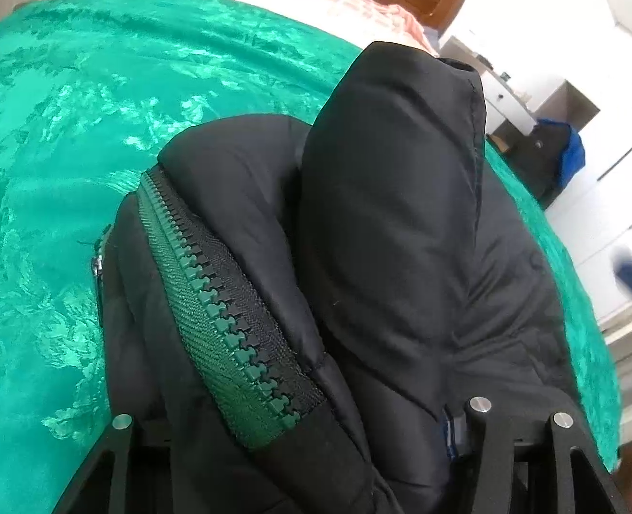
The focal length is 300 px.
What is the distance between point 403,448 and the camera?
64 millimetres

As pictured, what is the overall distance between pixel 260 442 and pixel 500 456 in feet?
0.18

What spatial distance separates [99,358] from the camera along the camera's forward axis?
9.9 cm

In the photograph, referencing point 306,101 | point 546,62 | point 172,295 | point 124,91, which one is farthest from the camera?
point 546,62

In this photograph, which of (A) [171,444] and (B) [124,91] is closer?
(A) [171,444]

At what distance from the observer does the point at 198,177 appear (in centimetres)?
8.5

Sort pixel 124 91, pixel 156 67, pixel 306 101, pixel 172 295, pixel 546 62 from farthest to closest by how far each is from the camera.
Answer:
pixel 546 62 → pixel 306 101 → pixel 156 67 → pixel 124 91 → pixel 172 295

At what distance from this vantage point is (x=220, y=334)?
6.3 centimetres

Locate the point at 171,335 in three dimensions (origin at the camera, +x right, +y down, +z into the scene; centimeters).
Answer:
(-3.8, 2.0, 6.8)

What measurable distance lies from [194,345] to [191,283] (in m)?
0.01

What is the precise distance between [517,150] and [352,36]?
1134mm

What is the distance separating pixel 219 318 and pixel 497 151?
192.2cm

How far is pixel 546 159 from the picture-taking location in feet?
3.98

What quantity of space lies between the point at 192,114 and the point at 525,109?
1.98 meters

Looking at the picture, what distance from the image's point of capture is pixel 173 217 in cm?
8.1

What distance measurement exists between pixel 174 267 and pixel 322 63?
501mm

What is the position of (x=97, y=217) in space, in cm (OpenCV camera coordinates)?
(-12.2, -2.3, 13.1)

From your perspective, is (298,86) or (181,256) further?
(298,86)

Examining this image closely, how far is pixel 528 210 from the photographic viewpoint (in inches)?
22.92

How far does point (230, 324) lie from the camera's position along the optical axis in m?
0.06

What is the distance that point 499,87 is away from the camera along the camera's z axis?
1.21 m

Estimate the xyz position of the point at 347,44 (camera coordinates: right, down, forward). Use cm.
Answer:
(7.9, -62.1, 69.6)

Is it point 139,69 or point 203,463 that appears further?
point 139,69
